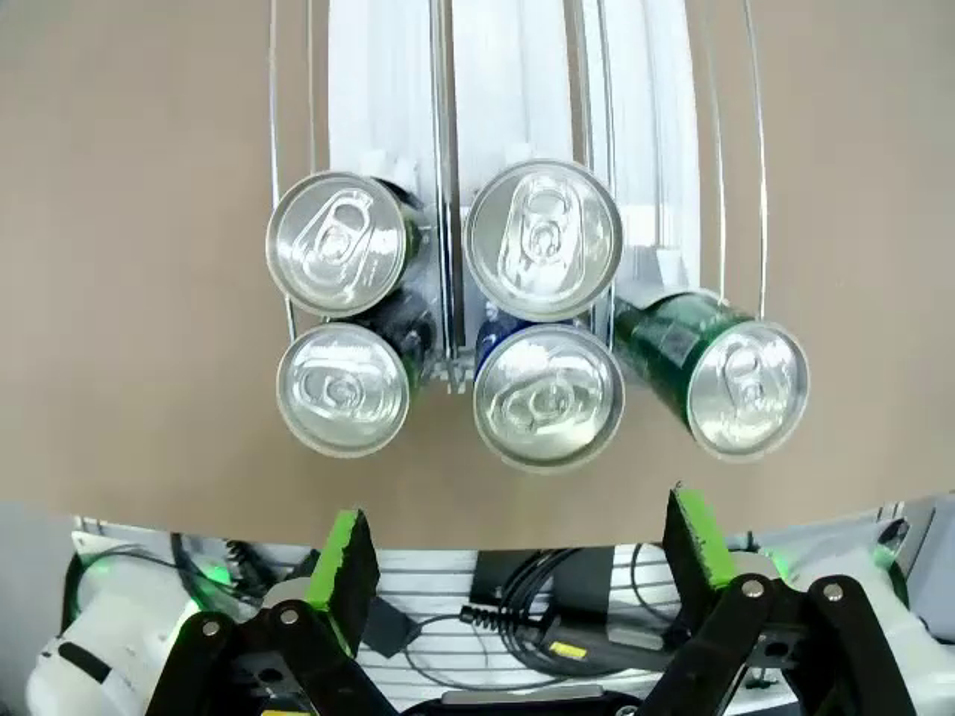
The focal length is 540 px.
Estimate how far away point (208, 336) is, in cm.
32.4
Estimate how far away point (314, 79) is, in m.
0.281
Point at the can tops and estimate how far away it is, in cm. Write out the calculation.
Location: (548, 397)
Edges: (473, 403), (623, 391)
Span in the image = sqrt((623 - 473)^2 + (403 - 391)^2) = 150 px
Real span: about 5.1 cm
Depth = focal length * real span / span in the image = 540 * 5.1 / 150 = 18.4 cm
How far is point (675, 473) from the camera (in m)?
0.343
